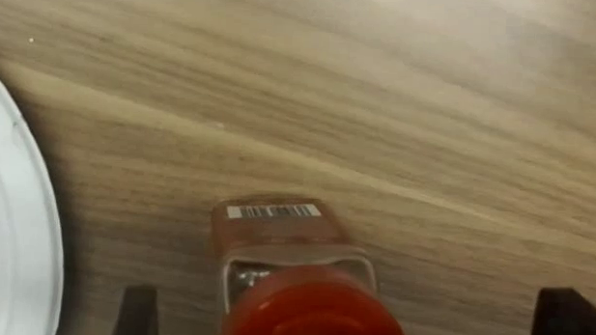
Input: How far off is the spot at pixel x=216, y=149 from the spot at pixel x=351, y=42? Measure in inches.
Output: ~2.4 inches.
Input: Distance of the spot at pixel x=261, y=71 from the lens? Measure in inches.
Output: ~10.0 inches.
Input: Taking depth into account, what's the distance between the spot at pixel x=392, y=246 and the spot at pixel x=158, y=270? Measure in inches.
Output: ~3.5 inches.
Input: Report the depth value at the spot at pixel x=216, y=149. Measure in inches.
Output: ~10.1 inches.
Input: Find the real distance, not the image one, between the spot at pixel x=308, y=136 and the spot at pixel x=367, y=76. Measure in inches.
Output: ~1.2 inches.
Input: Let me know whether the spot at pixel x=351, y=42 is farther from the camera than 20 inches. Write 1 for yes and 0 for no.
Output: 0
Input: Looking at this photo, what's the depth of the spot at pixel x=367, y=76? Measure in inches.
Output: ~10.3 inches.
